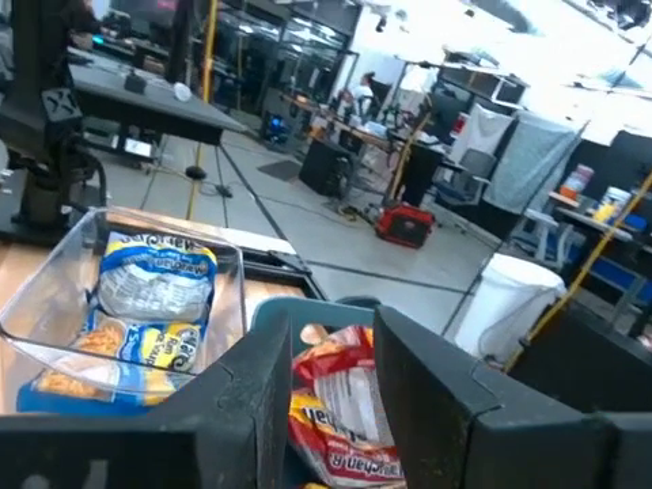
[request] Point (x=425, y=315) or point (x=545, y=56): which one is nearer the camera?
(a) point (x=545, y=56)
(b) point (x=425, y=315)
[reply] b
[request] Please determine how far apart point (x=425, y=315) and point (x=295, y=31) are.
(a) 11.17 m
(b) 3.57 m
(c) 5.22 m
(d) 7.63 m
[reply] b
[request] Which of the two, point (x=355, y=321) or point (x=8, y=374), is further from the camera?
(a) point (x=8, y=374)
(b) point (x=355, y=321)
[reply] b
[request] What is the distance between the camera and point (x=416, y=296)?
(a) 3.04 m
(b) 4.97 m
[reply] a
